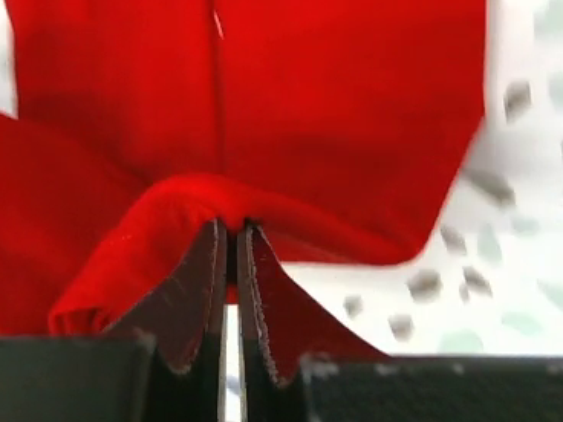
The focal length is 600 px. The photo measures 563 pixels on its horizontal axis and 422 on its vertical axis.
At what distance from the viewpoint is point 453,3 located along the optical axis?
0.18m

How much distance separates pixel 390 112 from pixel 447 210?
0.134ft

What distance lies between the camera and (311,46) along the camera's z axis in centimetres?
20.7

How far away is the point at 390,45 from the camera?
19.7cm

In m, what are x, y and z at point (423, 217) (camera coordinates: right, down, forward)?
(0.049, 0.002, 0.214)

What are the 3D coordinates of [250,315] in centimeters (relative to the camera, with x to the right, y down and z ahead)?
(-0.5, 1.5, 9.1)

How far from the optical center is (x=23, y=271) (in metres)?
0.20

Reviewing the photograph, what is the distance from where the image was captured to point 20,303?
19.4cm

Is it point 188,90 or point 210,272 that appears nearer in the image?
point 210,272

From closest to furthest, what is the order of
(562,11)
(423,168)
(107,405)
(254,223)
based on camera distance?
(107,405) → (254,223) → (562,11) → (423,168)

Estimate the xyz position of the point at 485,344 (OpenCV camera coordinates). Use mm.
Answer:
(75, 49, 233)

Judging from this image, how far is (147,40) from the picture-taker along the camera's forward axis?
0.24 metres

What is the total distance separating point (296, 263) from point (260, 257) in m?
0.14

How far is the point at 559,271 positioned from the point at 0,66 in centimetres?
25.8

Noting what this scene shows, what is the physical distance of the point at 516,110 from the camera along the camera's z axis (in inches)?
7.63

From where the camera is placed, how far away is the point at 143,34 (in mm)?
237

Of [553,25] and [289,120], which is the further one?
[289,120]

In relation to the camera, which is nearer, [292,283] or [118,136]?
[292,283]

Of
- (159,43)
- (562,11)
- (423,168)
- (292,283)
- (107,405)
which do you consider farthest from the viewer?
(159,43)

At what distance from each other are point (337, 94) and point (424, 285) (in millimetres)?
80

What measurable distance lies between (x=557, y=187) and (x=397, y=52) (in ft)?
0.22

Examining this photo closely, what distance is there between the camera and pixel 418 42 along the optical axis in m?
0.19
